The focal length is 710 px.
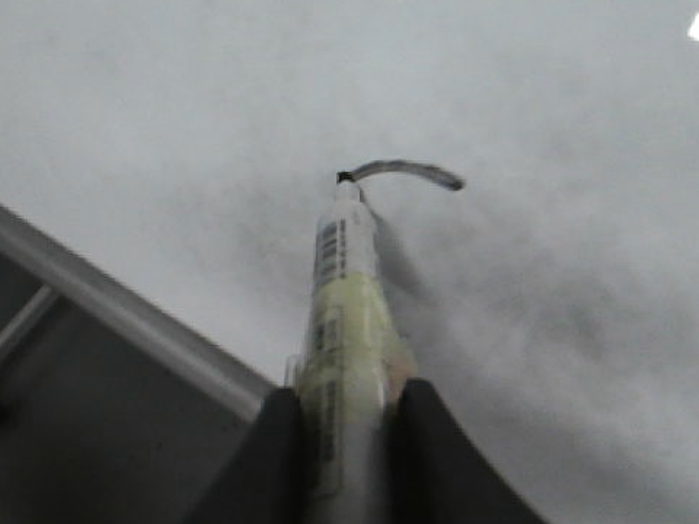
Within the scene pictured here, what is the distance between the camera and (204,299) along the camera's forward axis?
0.791 feet

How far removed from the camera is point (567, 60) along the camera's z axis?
0.502 ft

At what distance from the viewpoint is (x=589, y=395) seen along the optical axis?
180 mm

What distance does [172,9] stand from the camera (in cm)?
20.6

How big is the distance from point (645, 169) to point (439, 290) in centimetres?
6.2

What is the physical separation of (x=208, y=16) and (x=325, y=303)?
10.2 centimetres

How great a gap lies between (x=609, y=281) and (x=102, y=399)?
113.4 centimetres

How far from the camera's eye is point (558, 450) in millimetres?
190

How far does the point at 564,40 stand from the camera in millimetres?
152

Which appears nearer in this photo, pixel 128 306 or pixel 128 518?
pixel 128 306

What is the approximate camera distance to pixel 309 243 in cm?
21.0

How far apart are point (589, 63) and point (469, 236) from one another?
0.167 feet

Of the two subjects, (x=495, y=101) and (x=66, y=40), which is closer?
(x=495, y=101)

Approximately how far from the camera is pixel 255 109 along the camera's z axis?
7.98 inches

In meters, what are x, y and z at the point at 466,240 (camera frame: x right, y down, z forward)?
(0.030, -0.005, 0.182)

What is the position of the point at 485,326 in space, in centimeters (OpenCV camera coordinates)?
(3.6, 1.7, 18.9)

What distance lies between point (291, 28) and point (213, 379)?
0.123 metres

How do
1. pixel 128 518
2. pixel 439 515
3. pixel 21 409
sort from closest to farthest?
pixel 439 515
pixel 128 518
pixel 21 409

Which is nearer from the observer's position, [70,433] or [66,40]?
[66,40]

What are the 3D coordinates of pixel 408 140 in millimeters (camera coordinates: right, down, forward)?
(15, -31, 180)

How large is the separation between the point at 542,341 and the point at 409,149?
0.194ft

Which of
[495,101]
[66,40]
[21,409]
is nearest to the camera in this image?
[495,101]

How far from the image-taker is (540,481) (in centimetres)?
19.6
